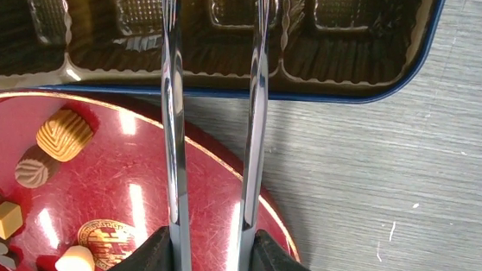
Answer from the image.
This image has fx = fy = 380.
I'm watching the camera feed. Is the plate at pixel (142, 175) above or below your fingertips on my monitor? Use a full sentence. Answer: The plate at pixel (142, 175) appears above the fingertips in the photo.
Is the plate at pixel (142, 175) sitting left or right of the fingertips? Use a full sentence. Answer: Measured against the claw, the plate at pixel (142, 175) lies left.
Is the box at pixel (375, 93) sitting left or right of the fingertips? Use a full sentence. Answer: Measured against the claw, the box at pixel (375, 93) lies right.
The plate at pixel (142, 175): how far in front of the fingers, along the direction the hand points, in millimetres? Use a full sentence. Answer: Measured along the approach axis, the fingertips are short of the plate at pixel (142, 175) by 87 mm.
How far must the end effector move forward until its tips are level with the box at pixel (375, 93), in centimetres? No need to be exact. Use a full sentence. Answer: Moving straight along its axis, the tool tip reaches the level of the box at pixel (375, 93) after 3 cm.
